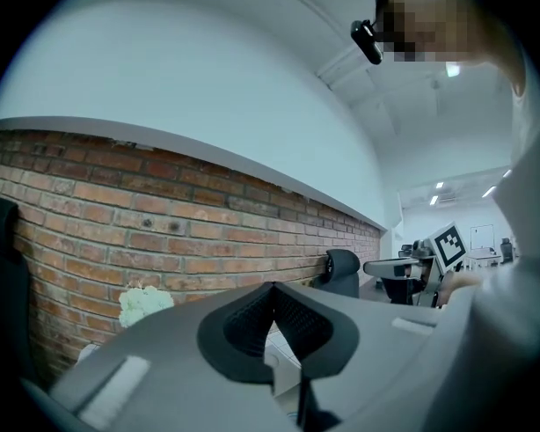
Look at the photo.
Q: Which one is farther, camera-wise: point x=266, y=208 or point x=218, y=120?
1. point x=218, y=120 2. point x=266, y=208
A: 2
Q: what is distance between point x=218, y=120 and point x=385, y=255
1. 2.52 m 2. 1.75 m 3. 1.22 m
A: 1
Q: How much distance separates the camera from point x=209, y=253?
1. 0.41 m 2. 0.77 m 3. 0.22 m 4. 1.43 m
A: 1
